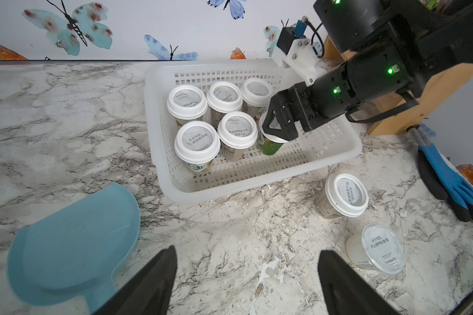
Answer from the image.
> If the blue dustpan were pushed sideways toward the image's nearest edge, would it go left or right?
Left.
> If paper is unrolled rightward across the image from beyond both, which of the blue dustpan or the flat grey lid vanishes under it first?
The blue dustpan.
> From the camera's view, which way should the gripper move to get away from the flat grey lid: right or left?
Left.
